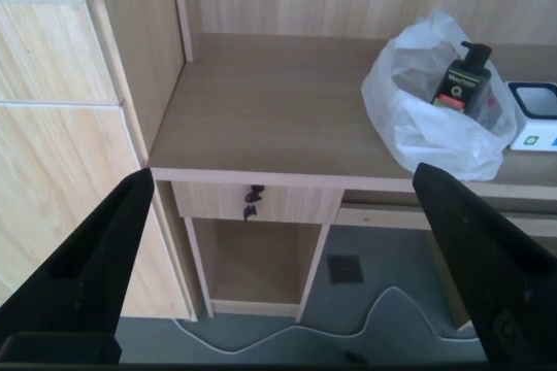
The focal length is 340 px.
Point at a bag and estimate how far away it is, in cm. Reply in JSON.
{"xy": [430, 134], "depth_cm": 43.4}
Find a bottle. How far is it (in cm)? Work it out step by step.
Location: (462, 89)
Edge pixels: (448, 69), (485, 87)
Apparent size = √((485 - 448)² + (87 - 69)²) = 41 px
Physical size ≈ 6.1 cm
Depth = focal length · physical size / apparent size = 340 · 6.1 / 41 = 50.6 cm
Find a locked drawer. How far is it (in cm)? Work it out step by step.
Location: (207, 200)
Edge pixels: (177, 199), (338, 206)
Apparent size = √((338 - 177)² + (206 - 199)²) = 161 px
Physical size ≈ 27.1 cm
Depth = focal length · physical size / apparent size = 340 · 27.1 / 161 = 57.2 cm
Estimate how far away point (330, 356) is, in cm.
94.3
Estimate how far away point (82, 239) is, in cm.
9.0
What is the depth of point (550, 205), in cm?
56.5
